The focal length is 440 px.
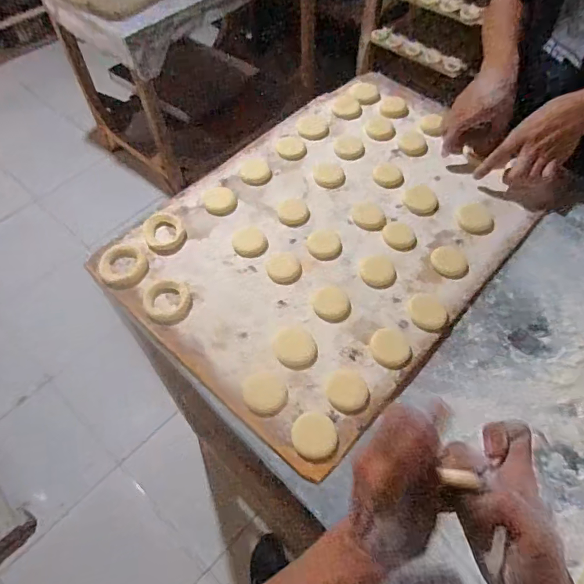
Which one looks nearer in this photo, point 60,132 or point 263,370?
point 263,370

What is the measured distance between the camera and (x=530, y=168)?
0.641 meters

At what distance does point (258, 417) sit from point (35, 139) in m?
1.979

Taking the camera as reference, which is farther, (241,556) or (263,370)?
(241,556)

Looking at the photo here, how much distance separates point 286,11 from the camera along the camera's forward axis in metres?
1.854

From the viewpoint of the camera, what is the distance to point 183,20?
1.397 m

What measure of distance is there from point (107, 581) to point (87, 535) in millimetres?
141

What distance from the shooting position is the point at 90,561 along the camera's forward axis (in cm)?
128.7

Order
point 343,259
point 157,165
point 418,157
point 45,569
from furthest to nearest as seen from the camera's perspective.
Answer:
point 157,165 > point 45,569 > point 418,157 > point 343,259

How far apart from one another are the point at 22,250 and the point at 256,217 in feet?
5.191

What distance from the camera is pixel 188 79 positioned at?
6.103ft

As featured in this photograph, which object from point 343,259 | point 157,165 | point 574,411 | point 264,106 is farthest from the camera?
point 264,106

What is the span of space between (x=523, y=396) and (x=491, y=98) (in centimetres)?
44.6

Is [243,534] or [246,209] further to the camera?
[243,534]

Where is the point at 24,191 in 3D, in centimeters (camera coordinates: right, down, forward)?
(-113.3, -42.6, 186.9)

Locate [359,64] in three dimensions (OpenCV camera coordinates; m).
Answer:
(0.305, -1.025, 1.995)

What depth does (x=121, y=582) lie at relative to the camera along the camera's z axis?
128.0cm

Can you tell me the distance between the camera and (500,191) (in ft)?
2.207

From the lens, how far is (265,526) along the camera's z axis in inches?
49.86

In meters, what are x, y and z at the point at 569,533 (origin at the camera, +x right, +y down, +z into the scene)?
(0.271, 0.236, 0.433)

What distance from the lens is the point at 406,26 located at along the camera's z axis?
178.3 centimetres

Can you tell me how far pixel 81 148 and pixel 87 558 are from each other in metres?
1.685

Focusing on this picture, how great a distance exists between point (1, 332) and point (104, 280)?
4.630ft
